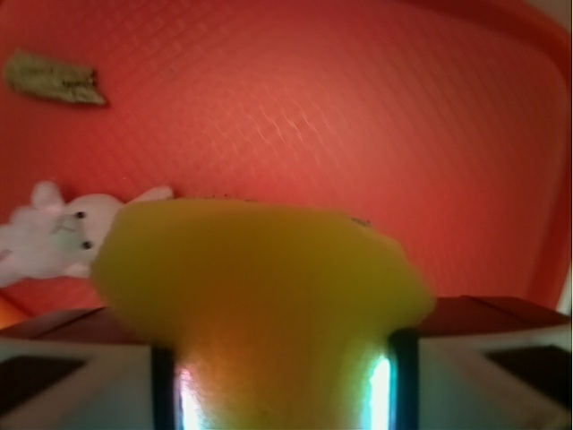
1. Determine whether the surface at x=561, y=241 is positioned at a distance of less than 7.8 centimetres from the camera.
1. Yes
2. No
2
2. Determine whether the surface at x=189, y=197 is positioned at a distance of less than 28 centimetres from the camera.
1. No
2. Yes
2
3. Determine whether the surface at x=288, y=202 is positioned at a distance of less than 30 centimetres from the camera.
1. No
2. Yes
2
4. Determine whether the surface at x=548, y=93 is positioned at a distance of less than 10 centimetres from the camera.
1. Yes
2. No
2
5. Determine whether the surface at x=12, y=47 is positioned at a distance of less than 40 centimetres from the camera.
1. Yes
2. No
1
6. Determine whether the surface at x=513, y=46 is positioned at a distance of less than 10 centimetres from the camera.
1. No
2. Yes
1
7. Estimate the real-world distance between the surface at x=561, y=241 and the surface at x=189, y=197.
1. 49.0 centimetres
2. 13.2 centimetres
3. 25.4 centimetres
3
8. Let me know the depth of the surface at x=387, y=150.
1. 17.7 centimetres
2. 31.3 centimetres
1
